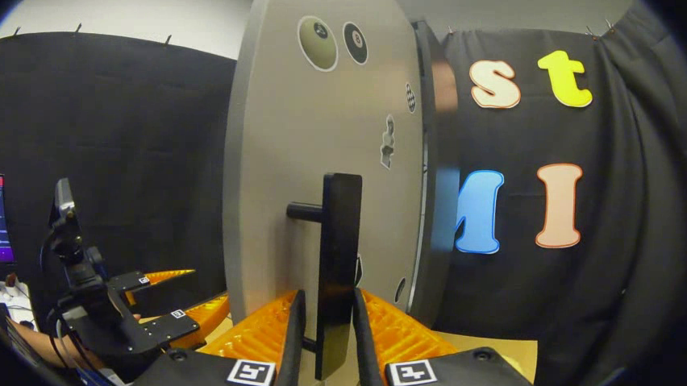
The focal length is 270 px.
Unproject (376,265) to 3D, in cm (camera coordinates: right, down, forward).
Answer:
(3.0, 7.5, 22.8)

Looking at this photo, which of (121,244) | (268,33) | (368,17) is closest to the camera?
(268,33)

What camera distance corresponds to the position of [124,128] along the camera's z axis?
60.3 cm

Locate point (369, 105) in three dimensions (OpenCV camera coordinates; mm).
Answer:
(23, -83, 205)

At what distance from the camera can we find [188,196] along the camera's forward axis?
807 millimetres

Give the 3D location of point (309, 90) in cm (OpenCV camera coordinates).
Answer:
(-1.9, -6.7, 13.7)

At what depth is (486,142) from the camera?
2.465 feet

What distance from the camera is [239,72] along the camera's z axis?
0.104 m

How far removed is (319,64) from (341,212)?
10.5 cm

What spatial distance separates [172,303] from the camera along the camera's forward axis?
675mm

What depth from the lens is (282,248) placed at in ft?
0.415

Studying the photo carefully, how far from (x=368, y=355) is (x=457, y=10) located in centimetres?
143.6

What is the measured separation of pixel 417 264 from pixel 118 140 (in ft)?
3.028

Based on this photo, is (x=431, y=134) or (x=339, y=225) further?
(x=431, y=134)

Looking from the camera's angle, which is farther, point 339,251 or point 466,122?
point 466,122

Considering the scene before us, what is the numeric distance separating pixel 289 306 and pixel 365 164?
12.9cm

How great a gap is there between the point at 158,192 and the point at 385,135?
83.0 cm

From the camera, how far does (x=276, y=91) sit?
115 mm

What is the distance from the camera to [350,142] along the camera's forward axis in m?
0.179

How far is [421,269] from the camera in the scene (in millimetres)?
352

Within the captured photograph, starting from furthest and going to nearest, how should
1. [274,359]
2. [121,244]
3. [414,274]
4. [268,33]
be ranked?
[121,244], [414,274], [268,33], [274,359]

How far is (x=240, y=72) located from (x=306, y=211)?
0.273ft

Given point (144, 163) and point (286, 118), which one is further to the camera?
point (144, 163)
